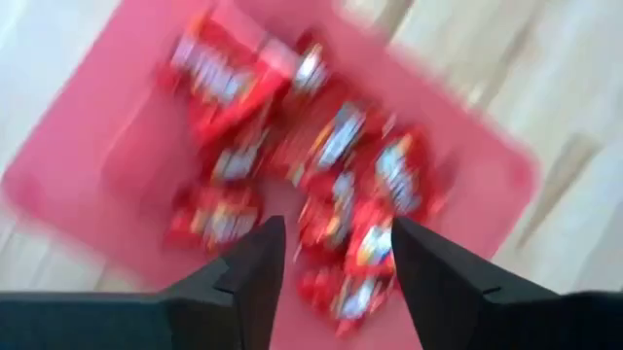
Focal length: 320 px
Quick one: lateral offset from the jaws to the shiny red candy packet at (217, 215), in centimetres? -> Left: 7.2 cm
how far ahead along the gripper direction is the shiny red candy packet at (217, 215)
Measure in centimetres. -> 8.6 cm
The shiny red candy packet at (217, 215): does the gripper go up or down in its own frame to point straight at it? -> Down
